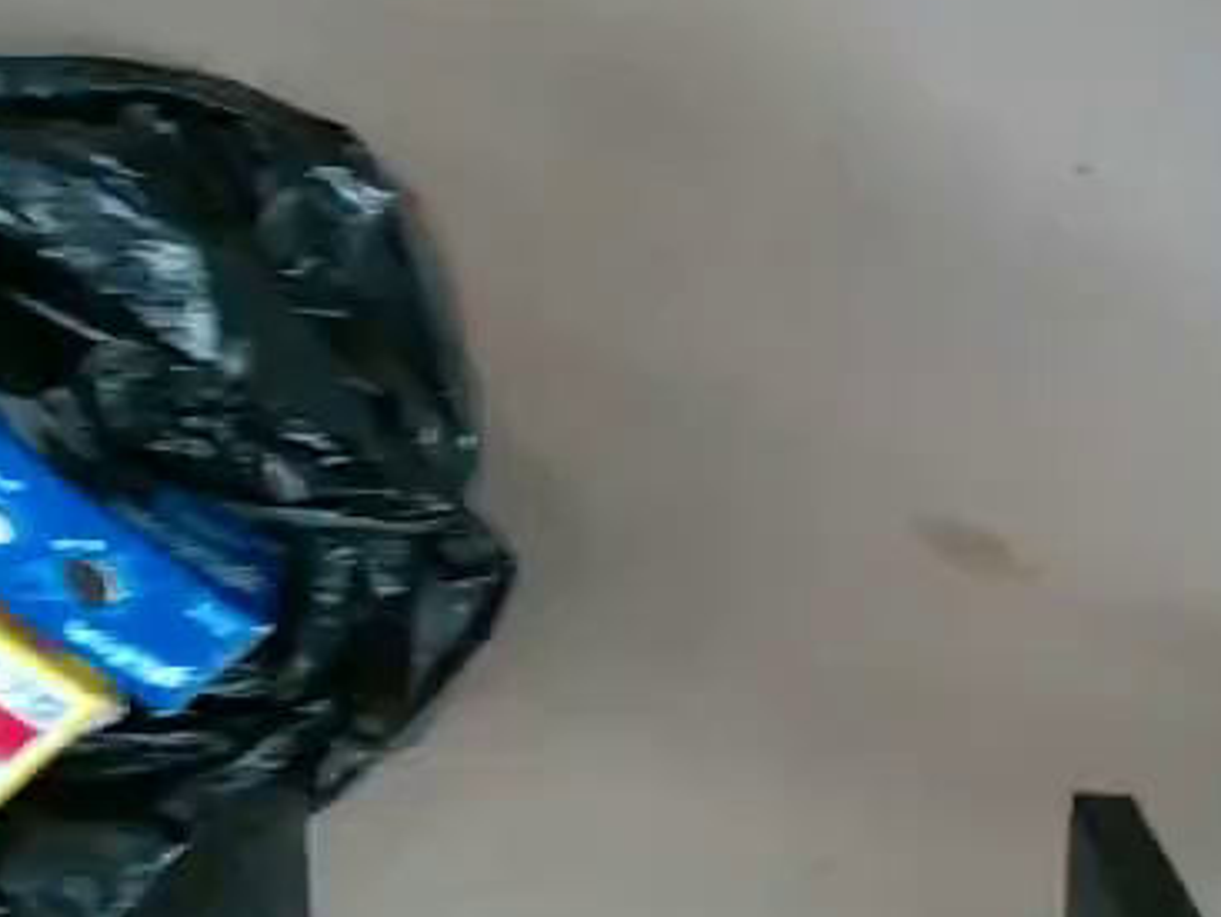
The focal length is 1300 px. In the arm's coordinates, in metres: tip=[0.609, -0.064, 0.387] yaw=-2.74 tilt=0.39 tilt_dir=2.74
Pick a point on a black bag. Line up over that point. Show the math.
Black bag: at (175, 271)
Where the gripper would land: (479, 142)
Gap right in the image ≈ -0.100 m
Gap up in the image ≈ -0.014 m
Image right, in the arm's axes = (cos(yaw), sin(yaw)) = (cos(-2.74), sin(-2.74)) = (-0.920, -0.391)
Image up, in the arm's axes = (-sin(yaw), cos(yaw)) = (0.391, -0.920)
Move = gap right · image right + gap up · image up = -0.100 · (-0.920, -0.391) + (-0.014) · (0.391, -0.920) = (0.087, 0.052) m
New position = tip + move = (0.609, -0.064) + (0.087, 0.052) = (0.696, -0.012) m
Distance to move = √(0.087² + 0.052²) = 0.101 m
Lined up before moving (within 0.02 m)? 0.101 ≥ 0.02, so no
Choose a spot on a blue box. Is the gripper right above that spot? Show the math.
Blue box: at (151, 588)
Where the gripper would land: (479, 142)
Gap right in the image ≈ -0.137 m
Gap up in the image ≈ -0.147 m
Image right, in the arm's axes = (cos(yaw), sin(yaw)) = (cos(-2.74), sin(-2.74)) = (-0.920, -0.391)
Image up, in the arm's axes = (-sin(yaw), cos(yaw)) = (0.391, -0.920)
Move = gap right · image right + gap up · image up = -0.137 · (-0.920, -0.391) + (-0.147) · (0.391, -0.920) = (0.069, 0.189) m
New position = tip + move = (0.609, -0.064) + (0.069, 0.189) = (0.678, 0.125) m
Distance to move = √(0.069² + 0.189²) = 0.201 m
Lined up (within 0.02 m)? 0.201 ≥ 0.02, so no
